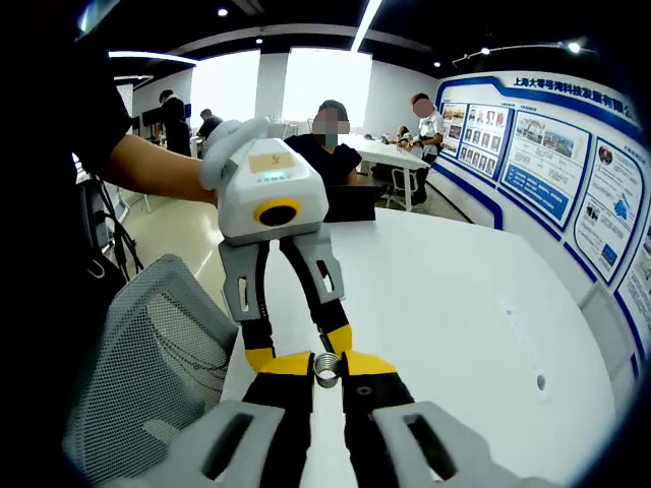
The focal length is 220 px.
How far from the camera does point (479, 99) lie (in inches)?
81.05

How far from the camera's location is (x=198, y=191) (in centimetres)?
20.8

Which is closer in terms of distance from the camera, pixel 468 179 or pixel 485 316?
pixel 485 316

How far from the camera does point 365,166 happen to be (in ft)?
10.45

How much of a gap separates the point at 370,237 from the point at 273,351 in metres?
0.48

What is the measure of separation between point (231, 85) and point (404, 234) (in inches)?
193.09

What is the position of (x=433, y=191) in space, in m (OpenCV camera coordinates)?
(2.092, -1.201, 3.826)

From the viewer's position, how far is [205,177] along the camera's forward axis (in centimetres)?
11.0

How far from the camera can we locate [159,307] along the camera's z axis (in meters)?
0.20

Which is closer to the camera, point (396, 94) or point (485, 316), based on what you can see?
point (485, 316)

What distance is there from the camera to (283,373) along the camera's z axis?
8.0 centimetres

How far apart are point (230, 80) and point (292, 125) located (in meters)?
1.91

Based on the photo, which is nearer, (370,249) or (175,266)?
(175,266)

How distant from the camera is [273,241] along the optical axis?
0.52 metres

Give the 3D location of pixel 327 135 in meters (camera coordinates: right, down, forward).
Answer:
(-0.012, -0.611, 1.017)

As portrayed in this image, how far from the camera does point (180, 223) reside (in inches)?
77.82

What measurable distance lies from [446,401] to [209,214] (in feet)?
8.53
